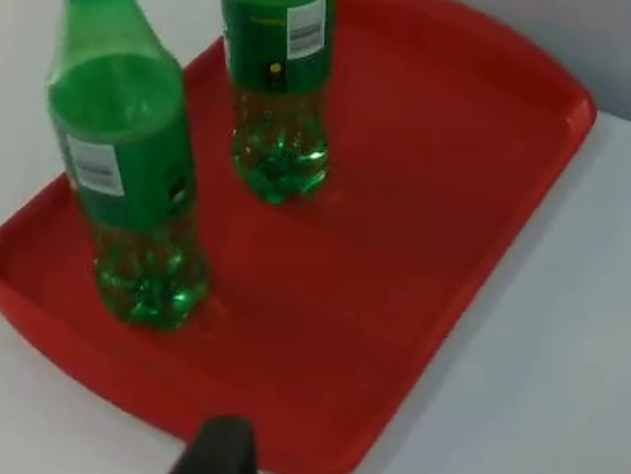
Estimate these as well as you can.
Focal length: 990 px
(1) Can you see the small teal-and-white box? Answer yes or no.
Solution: No.
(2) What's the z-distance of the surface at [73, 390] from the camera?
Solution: Roughly 53 centimeters.
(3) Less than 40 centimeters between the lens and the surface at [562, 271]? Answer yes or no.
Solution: No.
